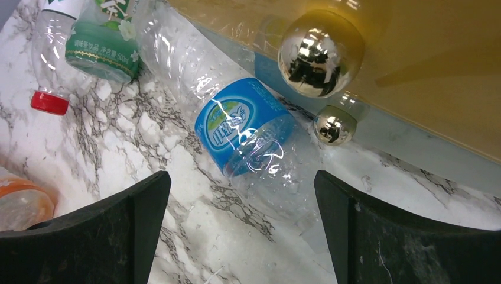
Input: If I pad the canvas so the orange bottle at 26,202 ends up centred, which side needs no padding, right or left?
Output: right
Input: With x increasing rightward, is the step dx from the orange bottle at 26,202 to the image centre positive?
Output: yes
